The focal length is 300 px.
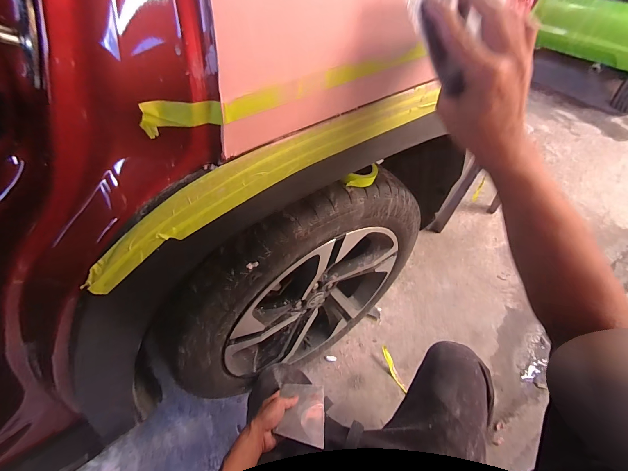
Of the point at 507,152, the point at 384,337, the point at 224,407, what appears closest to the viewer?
the point at 507,152

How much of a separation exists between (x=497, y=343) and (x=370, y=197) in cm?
90.5

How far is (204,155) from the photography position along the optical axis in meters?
0.272

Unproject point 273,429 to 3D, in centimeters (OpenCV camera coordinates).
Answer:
(-7.7, 37.2, 56.5)

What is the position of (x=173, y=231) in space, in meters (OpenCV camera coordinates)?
(-0.135, -0.004, 0.283)

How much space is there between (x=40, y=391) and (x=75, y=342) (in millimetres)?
219

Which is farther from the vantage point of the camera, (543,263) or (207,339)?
(207,339)

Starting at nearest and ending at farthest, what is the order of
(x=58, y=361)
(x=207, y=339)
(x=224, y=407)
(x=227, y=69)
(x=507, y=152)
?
(x=227, y=69), (x=507, y=152), (x=58, y=361), (x=207, y=339), (x=224, y=407)

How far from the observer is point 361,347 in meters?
1.012

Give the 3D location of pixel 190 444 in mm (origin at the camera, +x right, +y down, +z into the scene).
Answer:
(-330, 559, 789)

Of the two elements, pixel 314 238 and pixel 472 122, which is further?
pixel 314 238

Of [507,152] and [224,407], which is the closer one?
[507,152]

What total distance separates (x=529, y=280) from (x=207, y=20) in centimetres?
39.4

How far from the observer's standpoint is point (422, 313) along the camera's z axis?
3.685 ft

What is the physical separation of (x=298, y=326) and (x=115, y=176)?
0.582 meters

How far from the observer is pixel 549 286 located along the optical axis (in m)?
0.312

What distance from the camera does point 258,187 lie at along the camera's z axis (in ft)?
1.016

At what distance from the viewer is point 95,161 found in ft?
0.833

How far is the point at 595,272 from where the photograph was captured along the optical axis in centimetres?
27.7

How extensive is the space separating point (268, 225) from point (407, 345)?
80.7cm

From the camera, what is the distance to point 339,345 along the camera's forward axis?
100.8 cm

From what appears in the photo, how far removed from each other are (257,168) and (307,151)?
0.061 metres

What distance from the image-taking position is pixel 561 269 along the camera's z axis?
296mm
